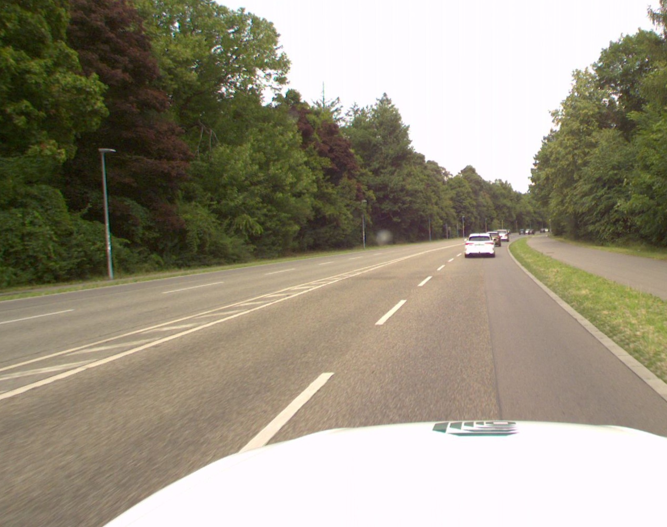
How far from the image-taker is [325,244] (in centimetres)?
5098

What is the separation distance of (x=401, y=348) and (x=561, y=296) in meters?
5.73

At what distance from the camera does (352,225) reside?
5532 cm

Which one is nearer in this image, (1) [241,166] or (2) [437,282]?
(2) [437,282]

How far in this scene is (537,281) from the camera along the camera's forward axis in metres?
14.3

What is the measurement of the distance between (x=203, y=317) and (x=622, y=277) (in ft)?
35.8

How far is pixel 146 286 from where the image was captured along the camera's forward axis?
1793 cm

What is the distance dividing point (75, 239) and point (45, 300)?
897 cm

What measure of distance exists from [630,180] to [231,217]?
2635 centimetres

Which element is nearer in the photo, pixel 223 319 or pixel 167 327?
pixel 167 327

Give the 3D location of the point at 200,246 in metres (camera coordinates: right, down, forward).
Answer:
(-7.19, -1.06, 32.60)

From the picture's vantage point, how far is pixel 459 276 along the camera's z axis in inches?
650

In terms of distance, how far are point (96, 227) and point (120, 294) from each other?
31.8ft

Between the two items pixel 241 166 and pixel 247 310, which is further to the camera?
pixel 241 166

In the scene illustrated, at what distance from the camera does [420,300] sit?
11.1 m

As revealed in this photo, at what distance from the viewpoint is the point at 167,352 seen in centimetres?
752

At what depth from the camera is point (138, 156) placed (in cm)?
2998

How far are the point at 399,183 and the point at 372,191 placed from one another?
526cm

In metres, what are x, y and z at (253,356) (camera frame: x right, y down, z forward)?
(-0.89, 1.12, 6.85)

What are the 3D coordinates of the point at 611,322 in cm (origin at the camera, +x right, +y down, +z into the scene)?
(440, 96, 738)

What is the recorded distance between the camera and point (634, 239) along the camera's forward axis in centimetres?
2966

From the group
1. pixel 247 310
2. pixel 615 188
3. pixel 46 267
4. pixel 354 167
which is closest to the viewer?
pixel 247 310

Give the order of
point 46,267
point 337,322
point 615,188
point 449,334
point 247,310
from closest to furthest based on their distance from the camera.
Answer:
point 449,334
point 337,322
point 247,310
point 46,267
point 615,188
